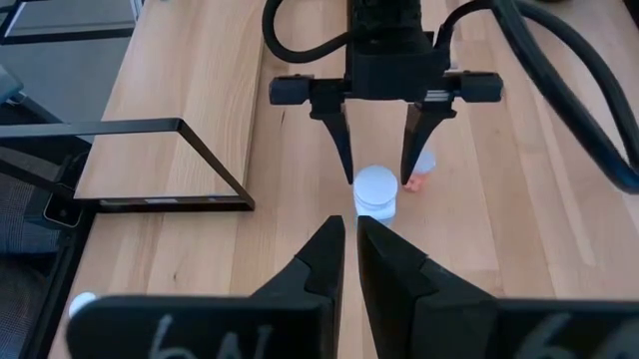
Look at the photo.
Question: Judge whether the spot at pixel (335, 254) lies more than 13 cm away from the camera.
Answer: no

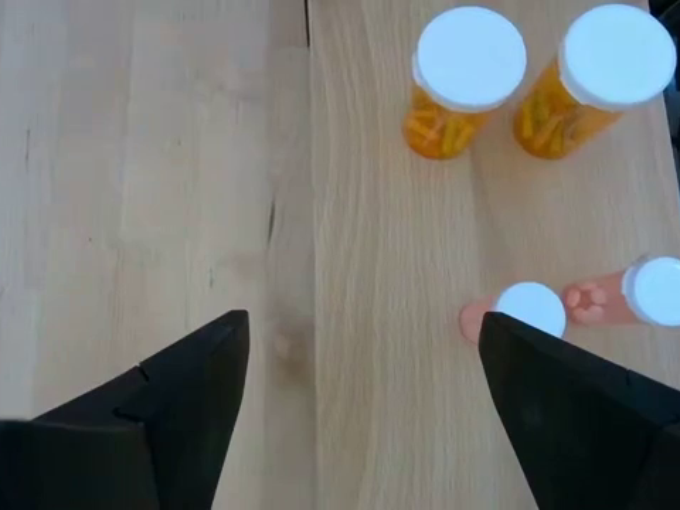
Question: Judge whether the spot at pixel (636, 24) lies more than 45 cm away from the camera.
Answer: no

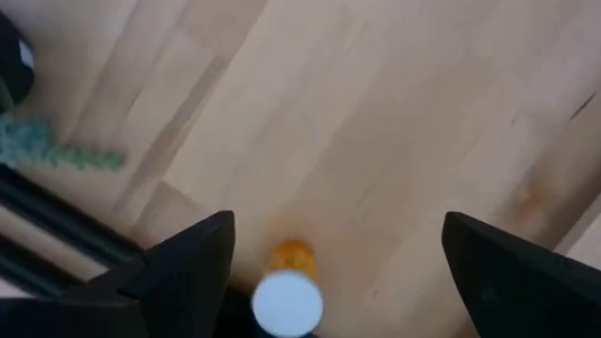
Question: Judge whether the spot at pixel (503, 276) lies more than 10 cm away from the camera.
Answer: no

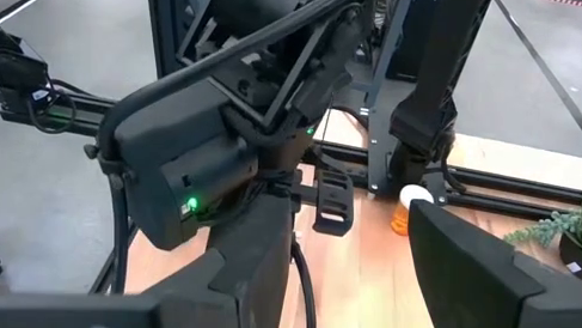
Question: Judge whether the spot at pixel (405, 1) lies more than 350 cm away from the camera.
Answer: no

